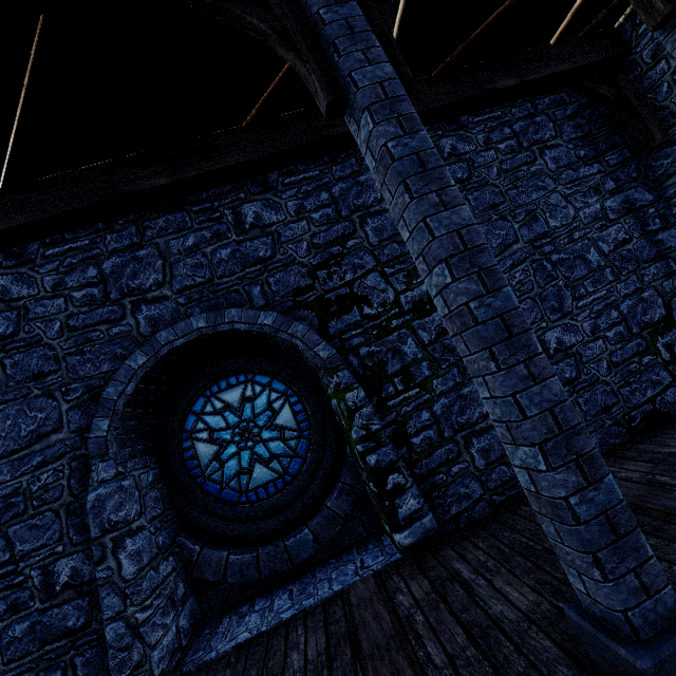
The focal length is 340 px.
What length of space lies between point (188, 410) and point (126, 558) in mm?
2143

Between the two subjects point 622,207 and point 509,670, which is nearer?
point 509,670

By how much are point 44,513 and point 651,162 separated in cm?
1026

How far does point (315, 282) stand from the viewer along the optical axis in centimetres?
497

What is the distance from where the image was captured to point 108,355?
14.7 feet

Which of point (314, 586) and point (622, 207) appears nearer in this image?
point (314, 586)

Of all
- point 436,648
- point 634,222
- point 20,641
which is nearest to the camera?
point 436,648

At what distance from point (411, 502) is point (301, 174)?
16.4 ft

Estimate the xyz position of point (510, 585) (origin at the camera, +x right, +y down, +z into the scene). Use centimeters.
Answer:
(156, 224, 306)

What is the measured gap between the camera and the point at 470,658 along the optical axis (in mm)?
2516

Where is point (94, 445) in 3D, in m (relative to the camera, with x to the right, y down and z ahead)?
(-2.99, 1.31, 4.14)

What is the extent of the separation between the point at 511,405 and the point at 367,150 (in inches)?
80.6

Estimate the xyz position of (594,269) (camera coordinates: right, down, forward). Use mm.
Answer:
(4135, -1100, 5457)

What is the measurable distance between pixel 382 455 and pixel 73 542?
3805 mm

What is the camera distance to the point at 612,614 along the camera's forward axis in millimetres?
1828

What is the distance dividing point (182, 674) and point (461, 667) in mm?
3256

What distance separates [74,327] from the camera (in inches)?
178

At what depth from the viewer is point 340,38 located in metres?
2.45

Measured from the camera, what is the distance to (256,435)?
18.1ft

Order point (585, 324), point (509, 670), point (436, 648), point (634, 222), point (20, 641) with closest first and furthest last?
point (509, 670), point (436, 648), point (20, 641), point (585, 324), point (634, 222)

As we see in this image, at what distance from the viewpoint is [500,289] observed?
2.12 metres

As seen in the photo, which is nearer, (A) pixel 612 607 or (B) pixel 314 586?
(A) pixel 612 607

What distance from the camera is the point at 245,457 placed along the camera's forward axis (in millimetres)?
5414
